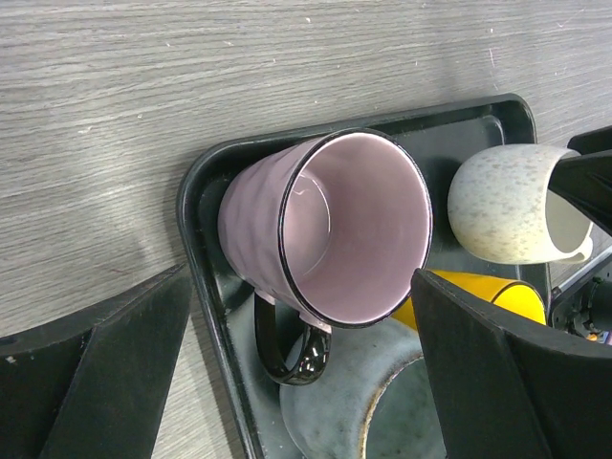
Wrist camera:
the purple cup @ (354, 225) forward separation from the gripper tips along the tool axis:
2.7 inches
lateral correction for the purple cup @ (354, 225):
Right
